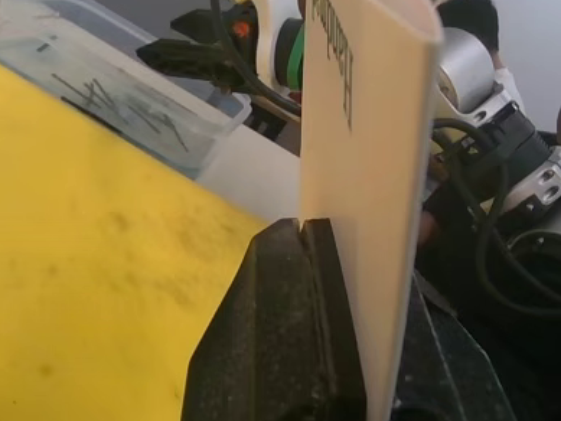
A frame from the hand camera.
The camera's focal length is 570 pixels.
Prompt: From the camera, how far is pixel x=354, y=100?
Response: It's roughly 6.3 cm from the lens.

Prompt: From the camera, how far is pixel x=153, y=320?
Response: It's roughly 26.8 cm from the lens.

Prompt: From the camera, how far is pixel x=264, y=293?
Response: It's roughly 6.8 cm from the lens.

